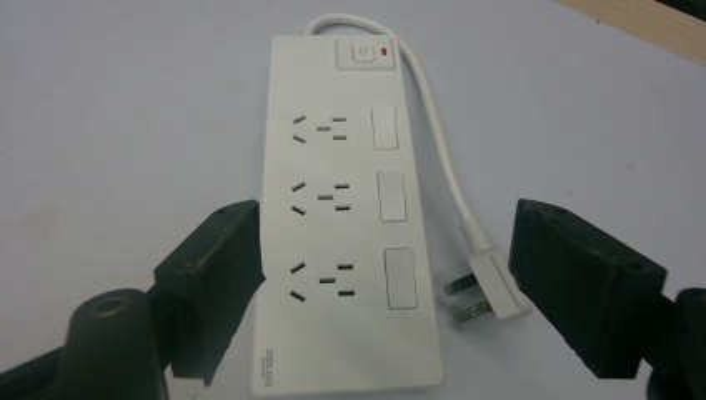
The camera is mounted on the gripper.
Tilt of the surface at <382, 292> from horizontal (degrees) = 2
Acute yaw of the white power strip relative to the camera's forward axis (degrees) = 8
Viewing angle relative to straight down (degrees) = 24
